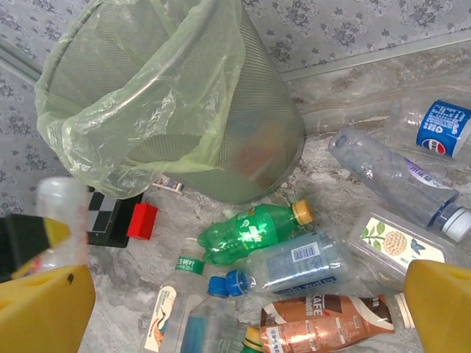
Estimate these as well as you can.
**Which side of the image would the green bottle near (254, 231) move toward on its way to the brown bottle near (326, 324), the left or the right?
[1] right
[2] left**
1

**Direction in the image for moving the brown bottle near (326, 324) to the green bottle near (254, 231)? Choose up or down.
[1] down
[2] up**
2

**Is a 3 inches forward movement of the gripper going to overshoot the brown bottle near (326, 324) with the fingertips?
[1] No
[2] Yes**
1

